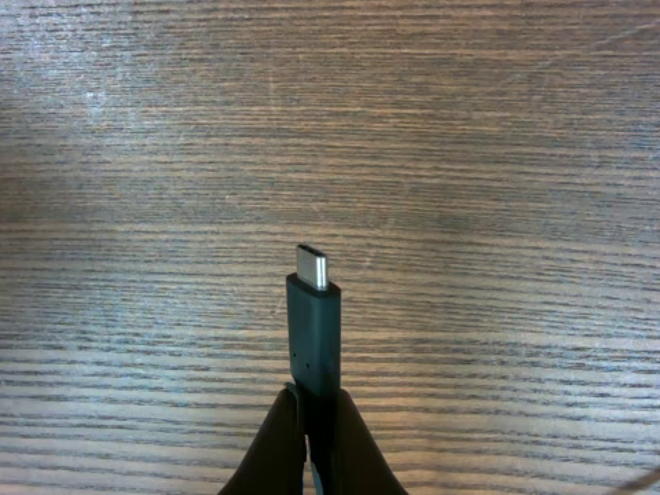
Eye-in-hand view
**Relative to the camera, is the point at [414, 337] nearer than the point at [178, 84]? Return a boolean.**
False

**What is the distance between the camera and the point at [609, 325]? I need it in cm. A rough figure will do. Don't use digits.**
Thirteen centimetres

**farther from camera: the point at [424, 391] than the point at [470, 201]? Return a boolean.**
True

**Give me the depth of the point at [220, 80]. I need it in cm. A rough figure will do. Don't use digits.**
Twelve centimetres

